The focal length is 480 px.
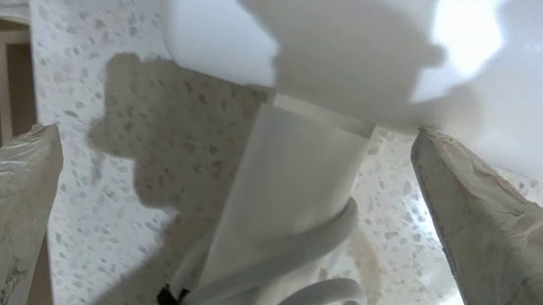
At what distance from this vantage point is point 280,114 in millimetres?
149

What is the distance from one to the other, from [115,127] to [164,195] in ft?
0.115

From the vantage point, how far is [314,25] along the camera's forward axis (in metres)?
0.129

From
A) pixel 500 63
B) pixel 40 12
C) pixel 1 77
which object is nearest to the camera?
pixel 500 63

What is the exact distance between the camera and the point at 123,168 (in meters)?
0.196

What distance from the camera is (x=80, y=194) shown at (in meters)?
0.198

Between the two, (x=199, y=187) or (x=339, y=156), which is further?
(x=199, y=187)

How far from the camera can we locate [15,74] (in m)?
0.684

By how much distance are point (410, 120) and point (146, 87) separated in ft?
0.338

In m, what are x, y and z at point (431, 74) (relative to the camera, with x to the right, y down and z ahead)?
(0.041, -0.020, 0.135)

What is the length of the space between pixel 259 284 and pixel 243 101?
0.077m

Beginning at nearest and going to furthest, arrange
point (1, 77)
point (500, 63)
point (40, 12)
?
point (500, 63) < point (40, 12) < point (1, 77)

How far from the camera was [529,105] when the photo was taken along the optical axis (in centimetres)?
13.8

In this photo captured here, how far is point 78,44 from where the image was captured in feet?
0.628

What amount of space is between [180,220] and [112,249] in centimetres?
3.4

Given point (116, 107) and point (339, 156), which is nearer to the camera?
point (339, 156)

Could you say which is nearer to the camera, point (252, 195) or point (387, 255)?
point (252, 195)

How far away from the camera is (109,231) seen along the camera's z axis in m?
0.199

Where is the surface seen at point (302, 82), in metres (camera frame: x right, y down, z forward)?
(0.008, -0.020, 0.142)

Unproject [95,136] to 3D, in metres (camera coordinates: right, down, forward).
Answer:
(-0.075, -0.007, 0.195)

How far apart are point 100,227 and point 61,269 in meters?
0.028

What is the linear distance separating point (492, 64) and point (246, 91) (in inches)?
3.50

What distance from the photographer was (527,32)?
12.9 centimetres
